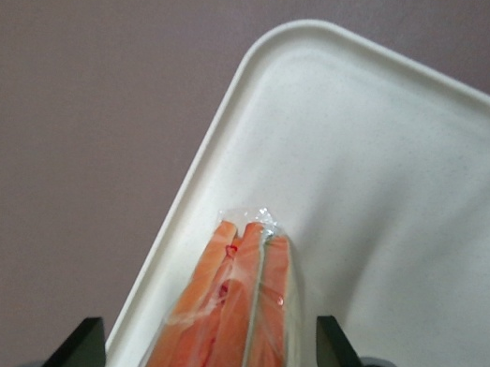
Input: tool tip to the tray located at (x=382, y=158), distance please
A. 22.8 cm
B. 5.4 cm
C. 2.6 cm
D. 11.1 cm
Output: D. 11.1 cm
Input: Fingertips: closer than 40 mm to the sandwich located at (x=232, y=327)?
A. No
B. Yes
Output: B. Yes
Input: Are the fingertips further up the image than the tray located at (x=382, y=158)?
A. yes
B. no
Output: B. no
